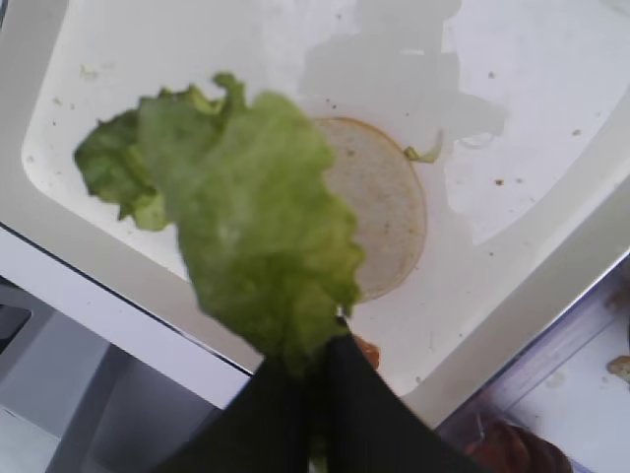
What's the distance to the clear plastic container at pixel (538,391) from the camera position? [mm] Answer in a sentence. Relative to the camera, the clear plastic container at pixel (538,391) sits at a depth of 243 mm.
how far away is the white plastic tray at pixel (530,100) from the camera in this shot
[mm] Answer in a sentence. In this image, the depth of the white plastic tray at pixel (530,100) is roughly 191 mm.
